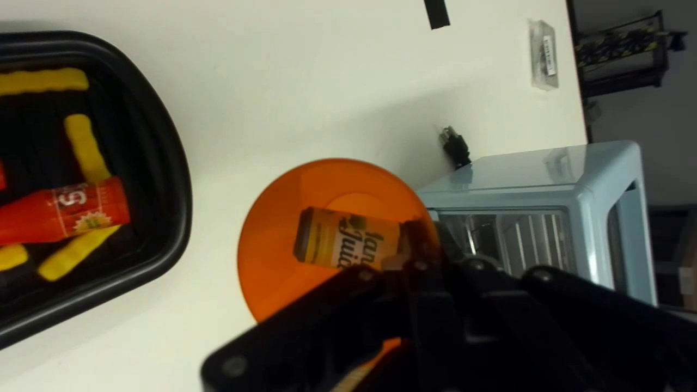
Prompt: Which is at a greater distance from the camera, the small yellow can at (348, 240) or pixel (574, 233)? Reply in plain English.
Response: Measured from the camera, the farther of the small yellow can at (348, 240) and pixel (574, 233) is pixel (574, 233).

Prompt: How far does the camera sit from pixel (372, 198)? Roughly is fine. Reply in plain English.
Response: In camera coordinates, pixel (372, 198) has a depth of 174 mm.

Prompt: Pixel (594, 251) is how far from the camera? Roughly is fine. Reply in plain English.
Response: The camera sees pixel (594, 251) at a depth of 319 mm.

